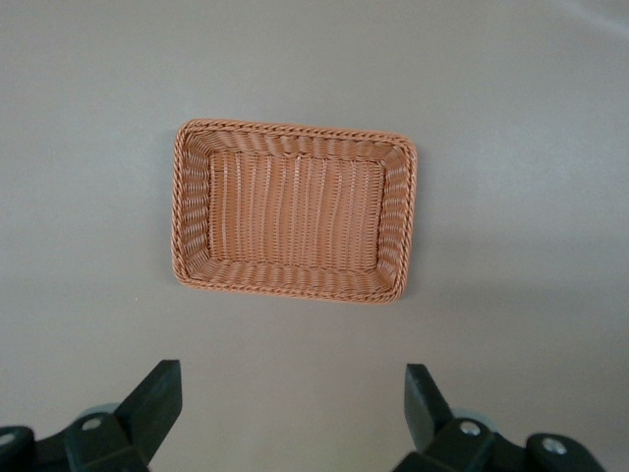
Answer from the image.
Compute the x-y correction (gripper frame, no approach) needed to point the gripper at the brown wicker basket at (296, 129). The gripper should go 0.020 m to the left and 0.185 m up.
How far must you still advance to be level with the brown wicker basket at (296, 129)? About 0.392 m along the axis.
